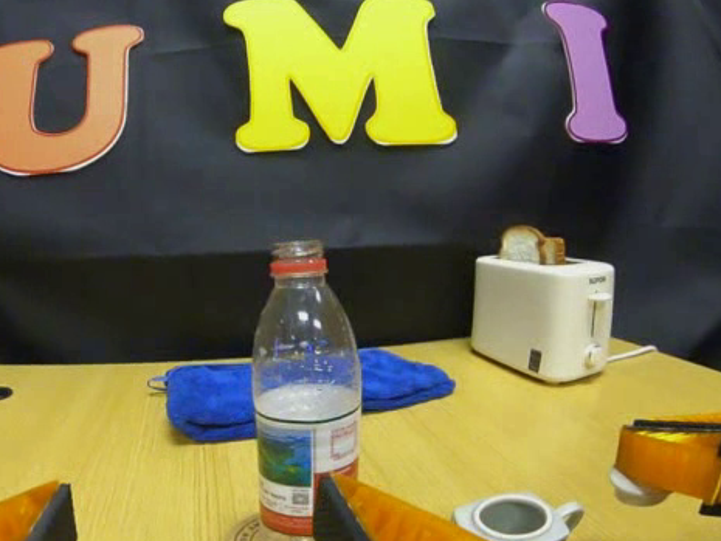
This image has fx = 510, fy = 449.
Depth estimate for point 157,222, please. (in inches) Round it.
about 25 in
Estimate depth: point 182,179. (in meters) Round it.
about 0.65 m
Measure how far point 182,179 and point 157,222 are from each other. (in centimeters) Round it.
about 8 cm
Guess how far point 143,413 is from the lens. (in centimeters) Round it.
about 47 cm
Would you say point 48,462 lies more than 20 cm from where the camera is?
yes
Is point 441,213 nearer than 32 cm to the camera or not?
no
